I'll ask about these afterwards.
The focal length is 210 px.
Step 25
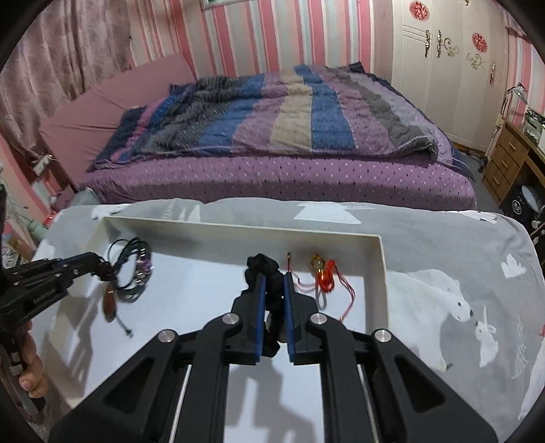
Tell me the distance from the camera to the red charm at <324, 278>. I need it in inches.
6.6

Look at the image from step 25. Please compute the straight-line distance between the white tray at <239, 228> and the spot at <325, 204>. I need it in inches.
4.4

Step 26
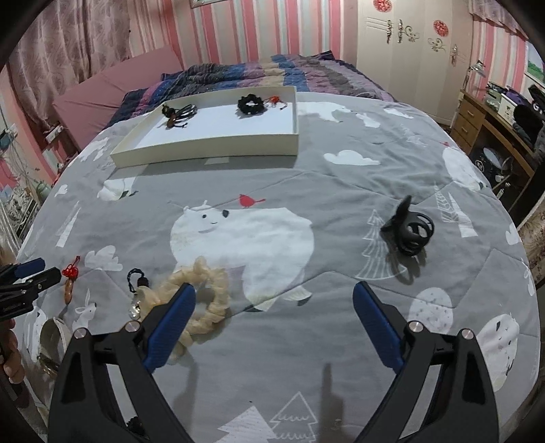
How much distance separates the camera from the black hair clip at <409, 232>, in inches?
6.3

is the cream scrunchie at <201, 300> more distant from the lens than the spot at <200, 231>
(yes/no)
No.

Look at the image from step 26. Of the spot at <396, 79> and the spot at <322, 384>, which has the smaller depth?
spot at <322, 384>

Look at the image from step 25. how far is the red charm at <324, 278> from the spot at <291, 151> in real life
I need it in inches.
26.3

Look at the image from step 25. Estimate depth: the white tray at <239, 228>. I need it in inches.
7.3

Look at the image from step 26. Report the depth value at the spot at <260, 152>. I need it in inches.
11.0

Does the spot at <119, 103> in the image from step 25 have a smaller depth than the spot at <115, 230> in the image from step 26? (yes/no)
No.

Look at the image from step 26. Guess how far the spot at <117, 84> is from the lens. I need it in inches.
47.5

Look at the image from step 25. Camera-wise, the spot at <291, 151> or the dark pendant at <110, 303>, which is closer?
dark pendant at <110, 303>

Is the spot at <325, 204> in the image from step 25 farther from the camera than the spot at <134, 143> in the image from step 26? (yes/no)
No.

